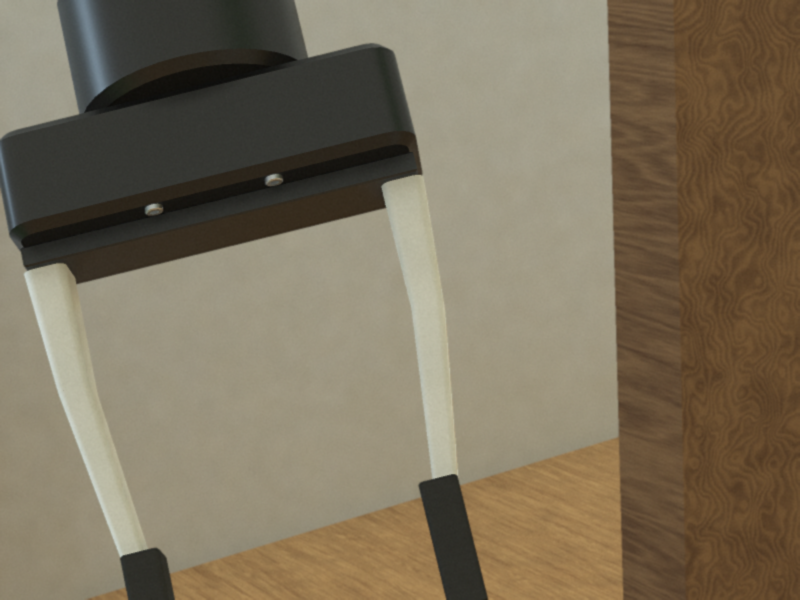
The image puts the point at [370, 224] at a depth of 4.35 meters.
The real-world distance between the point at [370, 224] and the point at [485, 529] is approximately 0.63 meters.
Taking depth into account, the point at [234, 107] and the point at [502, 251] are 4.00 meters apart.
